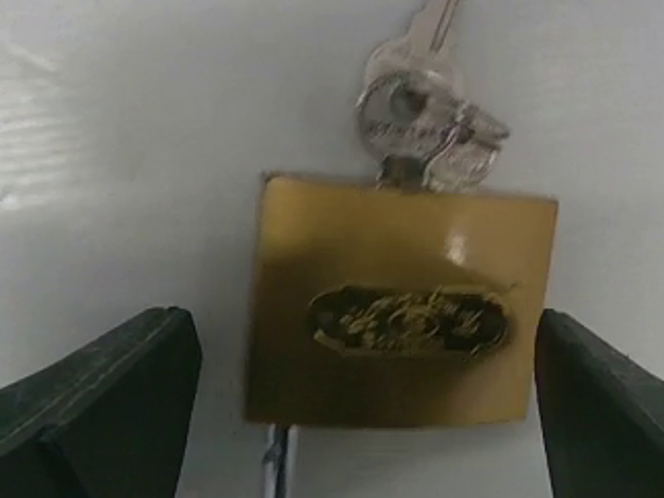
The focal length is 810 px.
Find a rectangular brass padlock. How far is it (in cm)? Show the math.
Position in the image: (399, 299)
Edges: (390, 426), (410, 192)
Apparent size = √((410 - 390)² + (426 - 192)²) = 235 px
True size ≈ 4.2 cm
Depth = focal length × true size / apparent size = 810 × 4.2 / 235 = 14.5 cm
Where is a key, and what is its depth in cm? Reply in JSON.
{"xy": [416, 50], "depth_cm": 15.4}
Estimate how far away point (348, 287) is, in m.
0.14
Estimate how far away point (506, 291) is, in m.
0.15
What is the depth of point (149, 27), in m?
0.14
